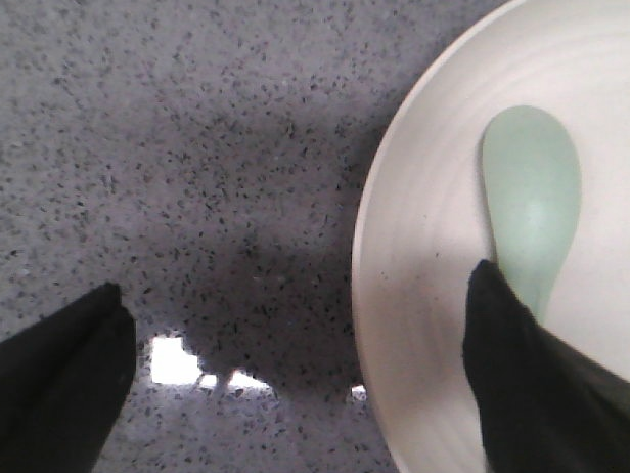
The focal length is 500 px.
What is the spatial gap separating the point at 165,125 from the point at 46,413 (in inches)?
5.63

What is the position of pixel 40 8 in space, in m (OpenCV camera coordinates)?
(-0.112, -0.093, 0.202)

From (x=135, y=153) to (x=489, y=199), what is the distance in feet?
0.447

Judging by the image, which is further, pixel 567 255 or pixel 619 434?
pixel 567 255

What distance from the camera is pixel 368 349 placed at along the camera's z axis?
0.169m

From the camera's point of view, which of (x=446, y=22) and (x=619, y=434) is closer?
(x=619, y=434)

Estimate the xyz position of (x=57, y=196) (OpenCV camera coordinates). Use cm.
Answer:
(-10.0, -1.6, 19.5)

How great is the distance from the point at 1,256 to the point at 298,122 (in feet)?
0.410

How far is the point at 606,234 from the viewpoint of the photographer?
0.192 metres

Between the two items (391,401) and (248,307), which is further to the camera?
(248,307)

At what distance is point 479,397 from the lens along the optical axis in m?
0.101

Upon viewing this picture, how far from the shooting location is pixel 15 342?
75 millimetres

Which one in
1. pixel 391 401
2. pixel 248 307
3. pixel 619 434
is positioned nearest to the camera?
pixel 619 434

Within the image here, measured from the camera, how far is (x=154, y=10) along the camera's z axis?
20.2 cm

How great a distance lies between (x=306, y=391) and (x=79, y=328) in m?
0.120

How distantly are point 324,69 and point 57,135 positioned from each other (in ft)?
0.357

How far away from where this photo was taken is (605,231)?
0.630 feet

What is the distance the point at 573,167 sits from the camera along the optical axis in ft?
0.585

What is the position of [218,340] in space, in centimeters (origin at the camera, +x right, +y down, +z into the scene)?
(-3.6, 3.9, 19.0)

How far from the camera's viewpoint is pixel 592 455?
68 millimetres

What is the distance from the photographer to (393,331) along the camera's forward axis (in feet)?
0.592

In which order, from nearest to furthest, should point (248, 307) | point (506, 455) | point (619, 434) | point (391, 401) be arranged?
point (619, 434)
point (506, 455)
point (391, 401)
point (248, 307)

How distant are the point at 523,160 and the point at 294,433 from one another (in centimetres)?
12.8
